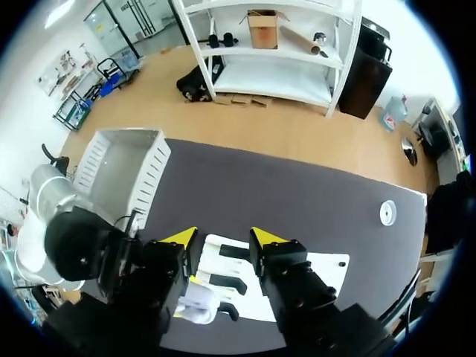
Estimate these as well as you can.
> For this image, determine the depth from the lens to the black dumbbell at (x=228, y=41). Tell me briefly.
The black dumbbell at (x=228, y=41) sits about 85.7cm away.
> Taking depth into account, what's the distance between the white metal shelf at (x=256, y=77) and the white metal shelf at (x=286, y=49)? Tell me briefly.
It's about 54.7cm.
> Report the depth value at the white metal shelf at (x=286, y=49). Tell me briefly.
Somewhere near 76.6cm.
